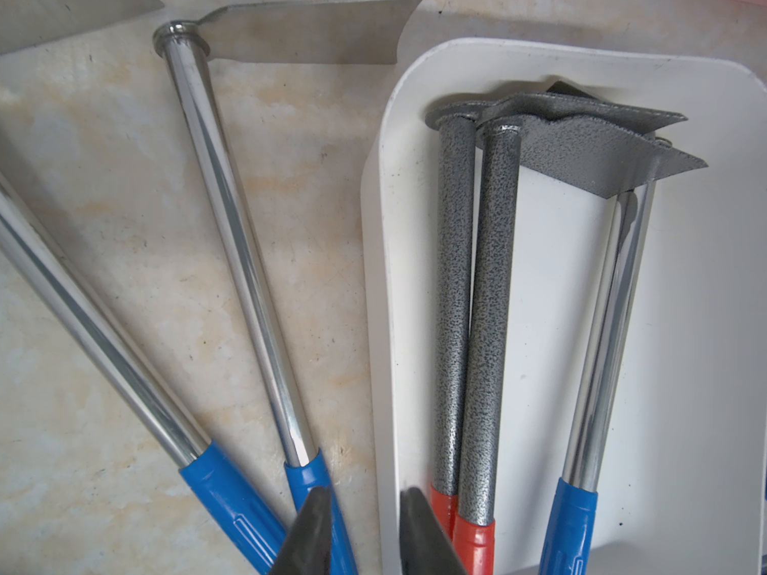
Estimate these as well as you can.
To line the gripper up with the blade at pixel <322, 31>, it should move 1.6 cm left and 12.6 cm up.
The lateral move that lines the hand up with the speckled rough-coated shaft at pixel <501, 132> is 9.1 cm right.
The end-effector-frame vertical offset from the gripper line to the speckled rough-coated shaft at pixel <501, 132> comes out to 7.7 cm up.
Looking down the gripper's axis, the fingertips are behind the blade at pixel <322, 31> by 17.0 cm.
